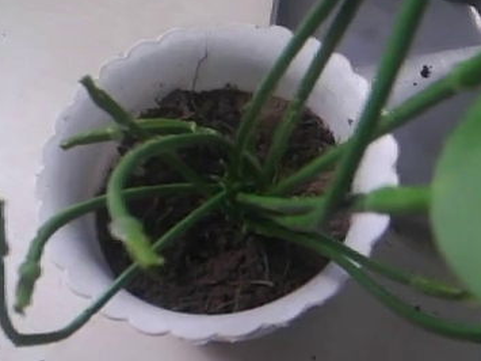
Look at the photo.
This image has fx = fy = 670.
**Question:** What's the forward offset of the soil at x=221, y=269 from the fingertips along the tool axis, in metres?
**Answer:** 0.117 metres

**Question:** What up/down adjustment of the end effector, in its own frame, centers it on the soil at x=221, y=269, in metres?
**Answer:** 0.052 metres down

